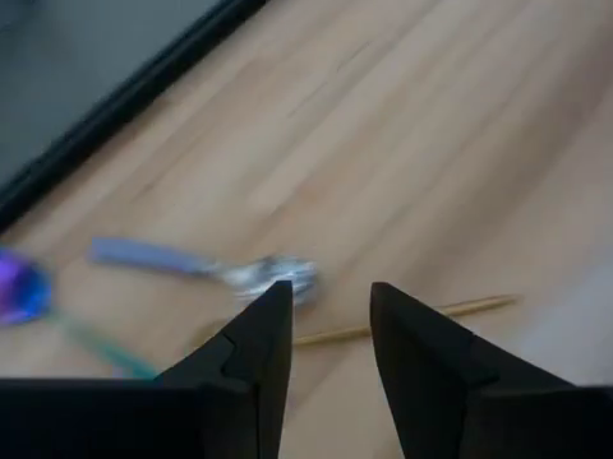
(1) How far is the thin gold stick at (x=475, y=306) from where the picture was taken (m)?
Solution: 0.221 m
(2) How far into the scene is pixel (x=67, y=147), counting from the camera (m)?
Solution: 0.308 m
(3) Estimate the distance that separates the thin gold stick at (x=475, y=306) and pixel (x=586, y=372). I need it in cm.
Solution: 5.7 cm
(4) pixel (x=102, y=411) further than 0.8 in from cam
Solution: Yes
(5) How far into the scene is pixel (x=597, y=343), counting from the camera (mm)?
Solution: 204 mm
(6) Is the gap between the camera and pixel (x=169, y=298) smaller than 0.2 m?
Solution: No
